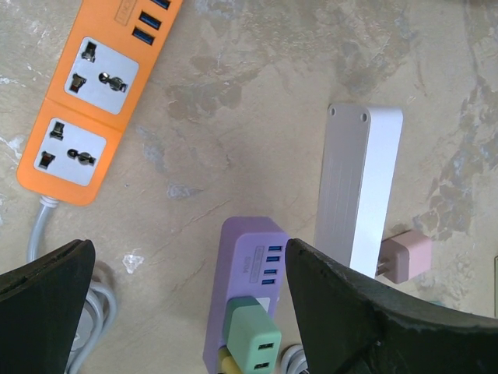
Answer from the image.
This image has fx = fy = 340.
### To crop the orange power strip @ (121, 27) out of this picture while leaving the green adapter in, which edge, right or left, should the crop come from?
left

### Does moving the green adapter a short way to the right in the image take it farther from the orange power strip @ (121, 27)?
yes

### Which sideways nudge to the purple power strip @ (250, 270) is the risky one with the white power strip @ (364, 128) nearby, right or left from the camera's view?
right

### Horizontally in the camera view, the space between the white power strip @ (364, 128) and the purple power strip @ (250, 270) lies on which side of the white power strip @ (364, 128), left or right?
left

